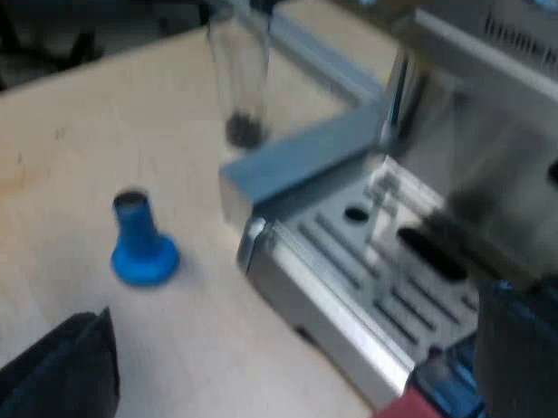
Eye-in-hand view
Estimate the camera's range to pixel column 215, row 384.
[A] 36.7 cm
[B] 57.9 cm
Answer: [A]
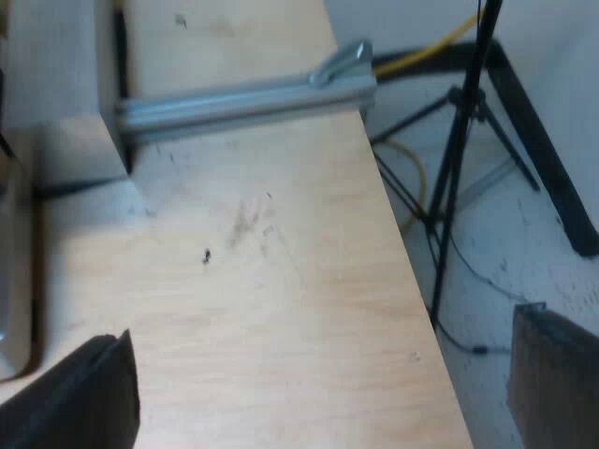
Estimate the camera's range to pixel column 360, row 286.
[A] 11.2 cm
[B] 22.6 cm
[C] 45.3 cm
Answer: [C]
